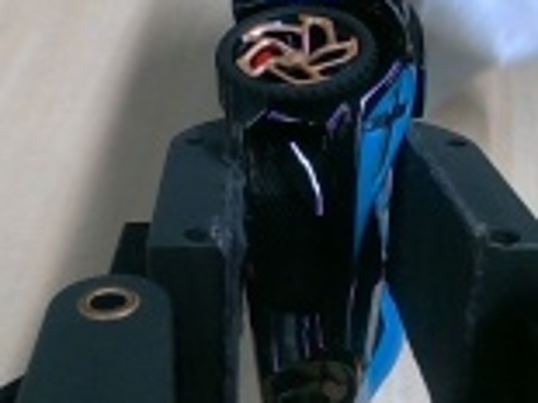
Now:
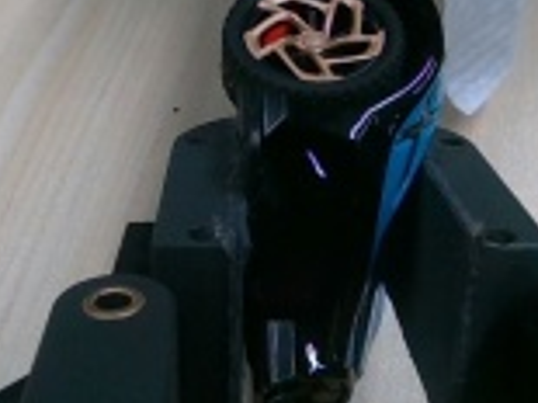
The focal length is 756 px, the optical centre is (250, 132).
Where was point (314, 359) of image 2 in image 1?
moved
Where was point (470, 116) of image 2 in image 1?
hidden
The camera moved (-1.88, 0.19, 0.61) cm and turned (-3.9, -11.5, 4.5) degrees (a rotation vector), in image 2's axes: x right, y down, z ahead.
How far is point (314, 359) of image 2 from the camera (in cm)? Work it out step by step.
In image 1: it moved, so can't triangulate
Estimated depth ≈ 8.6 cm
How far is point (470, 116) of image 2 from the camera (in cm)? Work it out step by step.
In image 1: hidden, so can't triangulate
Estimated depth ≈ 17.1 cm
